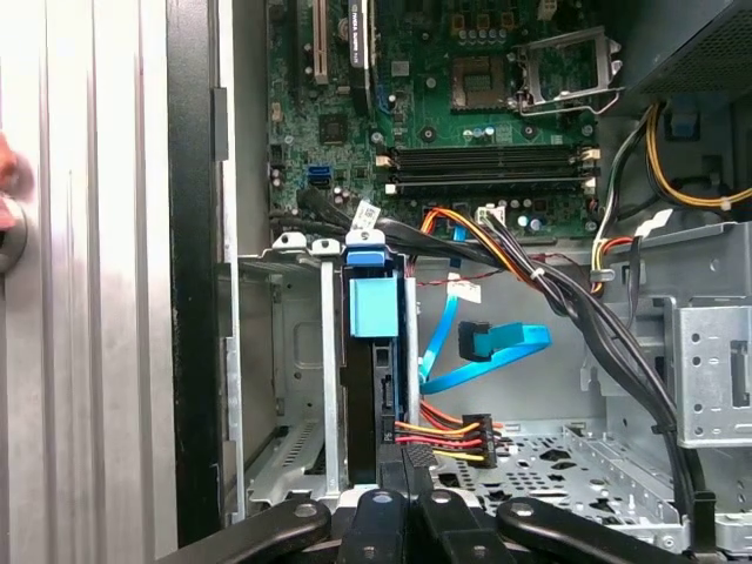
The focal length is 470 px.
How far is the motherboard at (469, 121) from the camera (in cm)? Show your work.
True size ≈ 24.3 cm
Edge pixels: (269, 121), (595, 121)
Apparent size = 595 − 269 = 326 px
Distance from the camera = focal length × true size / apparent size = 470 × 24.3 / 326 = 35.0 cm
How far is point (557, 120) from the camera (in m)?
0.345
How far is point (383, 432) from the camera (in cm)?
20.9
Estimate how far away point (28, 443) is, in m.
0.373
